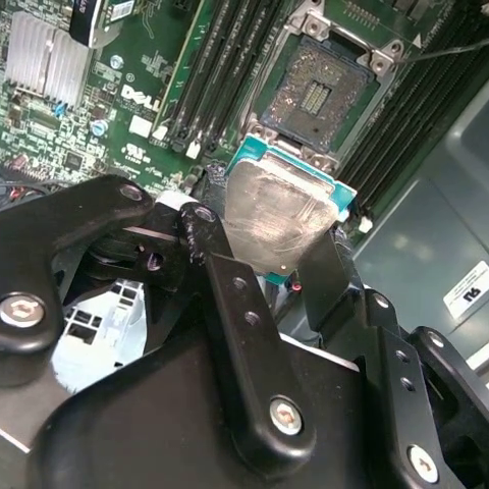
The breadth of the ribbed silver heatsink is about forty-five millimetres.
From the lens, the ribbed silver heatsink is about two hundred forty-three millimetres away.
